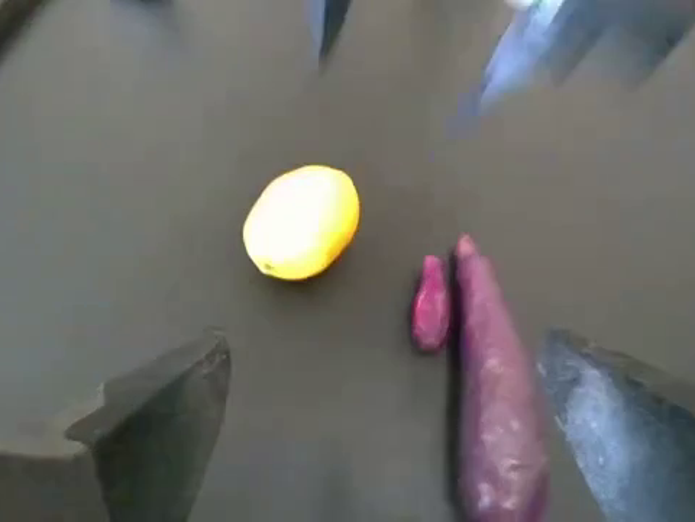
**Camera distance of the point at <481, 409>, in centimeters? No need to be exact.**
23cm

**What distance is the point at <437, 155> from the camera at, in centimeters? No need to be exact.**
35cm

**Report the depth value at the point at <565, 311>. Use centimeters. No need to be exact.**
30cm

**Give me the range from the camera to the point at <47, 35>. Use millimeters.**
373mm

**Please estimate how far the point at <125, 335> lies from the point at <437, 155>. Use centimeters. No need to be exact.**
24cm

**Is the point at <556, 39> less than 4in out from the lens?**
no

